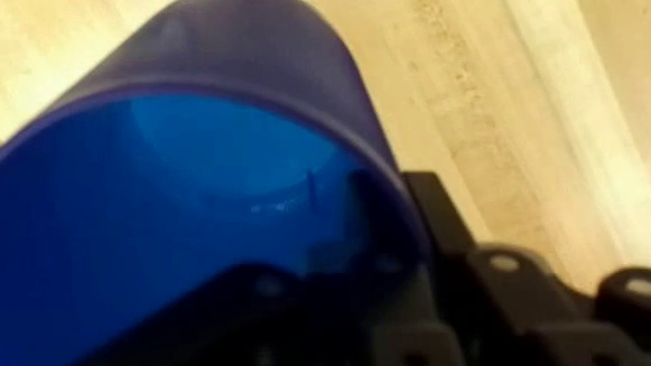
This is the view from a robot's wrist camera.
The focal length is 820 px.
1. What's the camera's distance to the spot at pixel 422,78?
about 15.5 inches
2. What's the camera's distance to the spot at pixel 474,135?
about 16.0 inches
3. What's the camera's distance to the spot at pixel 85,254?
about 6.9 inches
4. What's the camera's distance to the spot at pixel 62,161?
about 6.8 inches
